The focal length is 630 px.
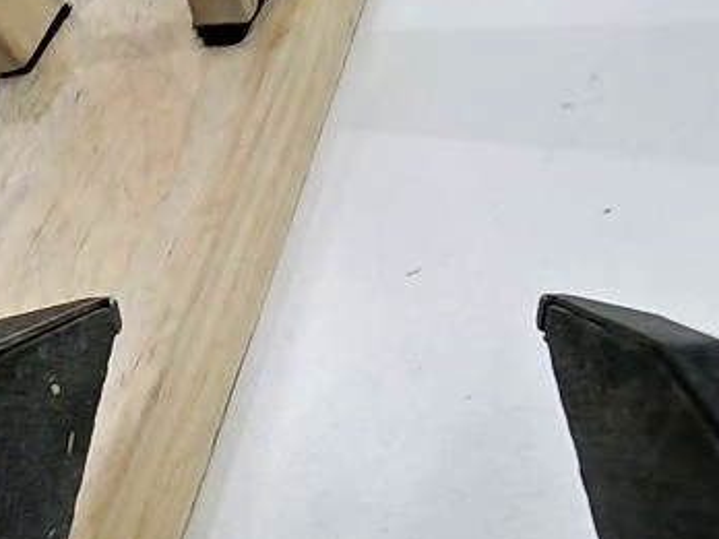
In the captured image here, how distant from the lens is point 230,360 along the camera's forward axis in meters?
0.15

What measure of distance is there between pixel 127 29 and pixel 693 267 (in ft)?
0.61

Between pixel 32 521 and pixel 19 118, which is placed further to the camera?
pixel 19 118

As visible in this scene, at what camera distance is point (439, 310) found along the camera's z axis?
0.14 metres

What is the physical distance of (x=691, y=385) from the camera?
66 mm

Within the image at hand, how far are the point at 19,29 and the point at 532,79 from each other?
6.84 inches

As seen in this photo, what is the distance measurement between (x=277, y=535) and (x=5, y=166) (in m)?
0.14

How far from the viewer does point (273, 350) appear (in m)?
0.15

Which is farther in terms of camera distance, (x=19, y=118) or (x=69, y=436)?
(x=19, y=118)

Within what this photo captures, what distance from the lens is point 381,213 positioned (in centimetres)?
16.3

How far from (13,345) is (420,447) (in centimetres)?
8.2

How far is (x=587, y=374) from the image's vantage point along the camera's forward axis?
3.41 inches

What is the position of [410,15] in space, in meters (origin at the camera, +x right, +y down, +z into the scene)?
(0.016, -0.081, 0.201)

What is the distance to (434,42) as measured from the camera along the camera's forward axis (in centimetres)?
19.1

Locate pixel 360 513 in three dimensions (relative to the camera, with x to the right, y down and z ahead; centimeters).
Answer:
(0.0, 4.9, 12.5)

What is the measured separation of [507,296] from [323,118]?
0.270ft

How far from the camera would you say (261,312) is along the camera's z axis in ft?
0.52

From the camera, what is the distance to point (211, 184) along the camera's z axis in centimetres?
15.5

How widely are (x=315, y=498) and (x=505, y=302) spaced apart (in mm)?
58

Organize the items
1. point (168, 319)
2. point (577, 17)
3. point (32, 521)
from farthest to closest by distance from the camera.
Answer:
1. point (577, 17)
2. point (168, 319)
3. point (32, 521)

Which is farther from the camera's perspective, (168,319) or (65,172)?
(65,172)

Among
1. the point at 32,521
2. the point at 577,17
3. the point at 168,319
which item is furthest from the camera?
the point at 577,17

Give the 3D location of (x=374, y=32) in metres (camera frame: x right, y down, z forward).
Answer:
(0.005, -0.077, 0.203)
